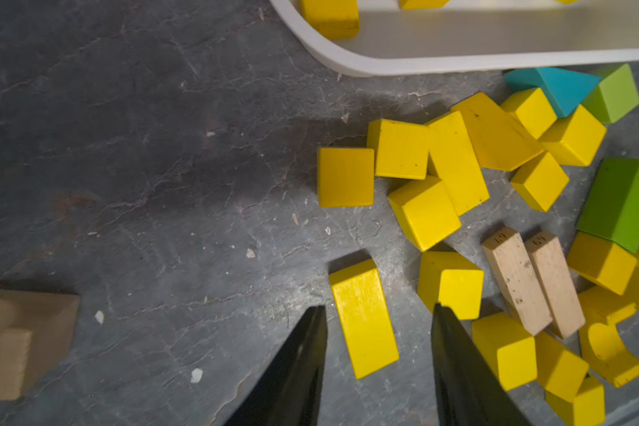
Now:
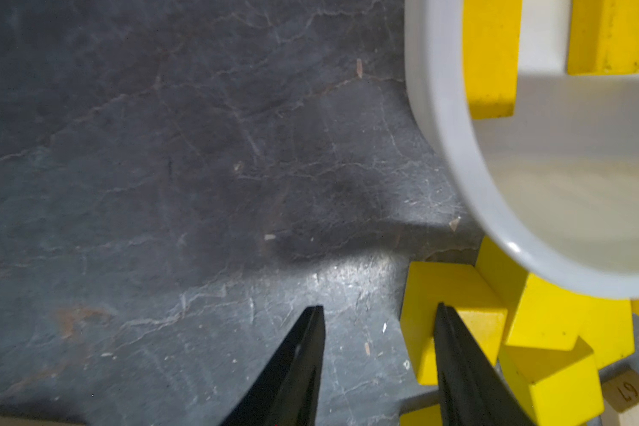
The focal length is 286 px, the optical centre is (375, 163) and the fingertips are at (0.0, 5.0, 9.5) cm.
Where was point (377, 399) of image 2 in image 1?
[309, 261]
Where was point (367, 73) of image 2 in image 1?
[266, 16]
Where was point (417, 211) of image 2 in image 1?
[317, 110]
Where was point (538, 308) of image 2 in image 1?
[393, 146]
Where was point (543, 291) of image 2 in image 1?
[394, 130]
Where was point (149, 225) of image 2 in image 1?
[121, 129]
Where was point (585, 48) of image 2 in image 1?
out of view
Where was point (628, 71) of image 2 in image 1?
[433, 0]
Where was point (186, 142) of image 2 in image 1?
[144, 68]
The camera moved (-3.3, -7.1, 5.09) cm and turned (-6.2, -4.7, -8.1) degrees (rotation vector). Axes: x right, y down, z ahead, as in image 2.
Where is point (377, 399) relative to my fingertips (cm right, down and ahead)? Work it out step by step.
Match in image 1: (309, 261)
Lens distortion: small
Corrected for the turn = (309, 261) rotated by (6.2, 4.7, 8.1) degrees = (324, 218)
Shift in y = 218 - 399 = -181 px
Pixels from centre = 218 - 163 = 55 px
Depth = (focal length × move down - pixels from centre × move ahead) / shift = (286 × (-7.1) - 55 × 5.09) / (-181) = (-2030.6 - 279.95) / (-181) = -2310.55 / (-181) = 12.8 cm
Right of the camera ≈ 0.1 cm
Down from the camera ≈ 9.9 cm
Offset = (right, down, depth) - fingertips = (0.1, 9.9, 12.8) - (0.0, 5.0, 9.5) = (0.1, 4.9, 3.3) cm
Would closing now pinch that exact spot? no
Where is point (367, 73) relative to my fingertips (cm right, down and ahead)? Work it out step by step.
Match in image 1: (266, 16)
Lens distortion: small
Corrected for the turn = (266, 16) rotated by (6.2, 4.7, 8.1) degrees = (310, -34)
Shift in y = -34 - 73 = -107 px
Pixels from centre = -34 - 163 = -197 px
Depth = (focal length × move down - pixels from centre × move ahead) / shift = (286 × (-7.1) - (-197) × 5.09) / (-107) = (-2030.6 - (-1002.73)) / (-107) = -1027.87 / (-107) = 9.6 cm
Right of the camera ≈ -0.3 cm
Down from the camera ≈ -2.8 cm
Offset = (right, down, depth) - fingertips = (-0.3, -2.8, 9.6) - (0.0, 5.0, 9.5) = (-0.3, -7.8, 0.1) cm
Would closing now pinch that exact spot? no
